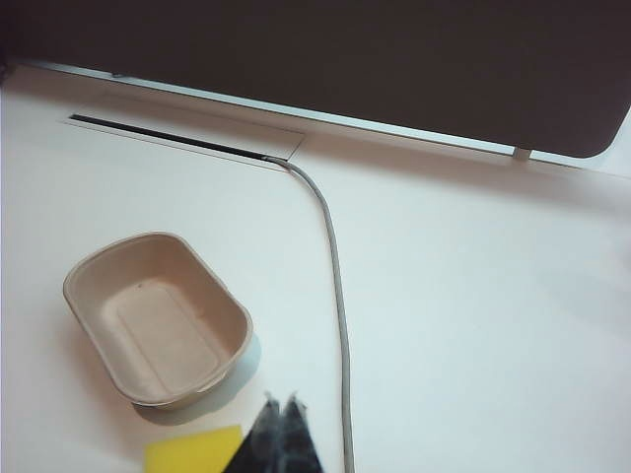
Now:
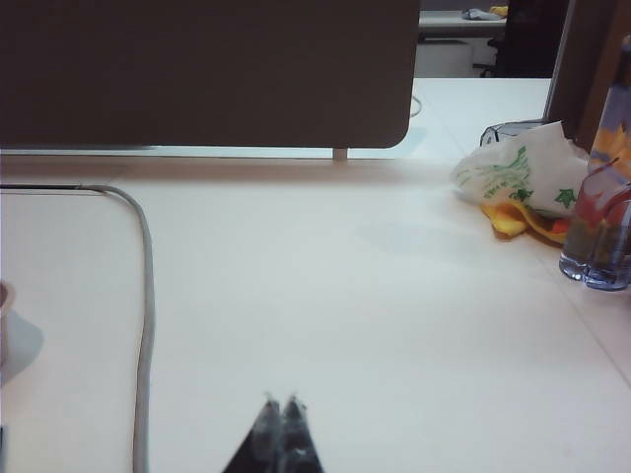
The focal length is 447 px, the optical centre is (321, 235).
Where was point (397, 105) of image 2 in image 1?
[609, 119]
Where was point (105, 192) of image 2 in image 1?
[289, 170]
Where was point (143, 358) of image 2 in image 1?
[344, 391]
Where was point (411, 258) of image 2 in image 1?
[595, 327]
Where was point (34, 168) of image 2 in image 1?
[221, 122]
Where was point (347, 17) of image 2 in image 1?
[582, 20]
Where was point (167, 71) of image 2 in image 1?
[362, 49]
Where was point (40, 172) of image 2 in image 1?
[228, 129]
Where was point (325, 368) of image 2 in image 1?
[505, 448]
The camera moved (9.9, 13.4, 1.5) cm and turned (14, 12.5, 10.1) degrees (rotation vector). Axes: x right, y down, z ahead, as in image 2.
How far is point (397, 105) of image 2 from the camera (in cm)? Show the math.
Match in image 1: (609, 119)
Lens distortion: small
Corrected for the turn = (609, 119) rotated by (-14, -12.5, -10.1) degrees = (466, 202)
Shift in y = 202 - 105 = 97 px
Pixels from centre = 202 - 235 = -33 px
Depth = (focal length · move down - pixels from centre · move ahead) / shift = (447 · 13.4 - (-33) · 1.5) / 97 = (5989.8 - (-49.5)) / 97 = 6039.3 / 97 = 62.3 cm
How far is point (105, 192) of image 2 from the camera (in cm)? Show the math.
Match in image 1: (289, 170)
Lens distortion: small
Corrected for the turn = (289, 170) rotated by (-14, -12.5, -10.1) degrees = (186, 295)
Shift in y = 295 - 192 = 103 px
Pixels from centre = 295 - 235 = 60 px
Depth = (focal length · move down - pixels from centre · move ahead) / shift = (447 · 13.4 - 60 · 1.5) / 103 = (5989.8 - 90) / 103 = 5899.8 / 103 = 57.3 cm
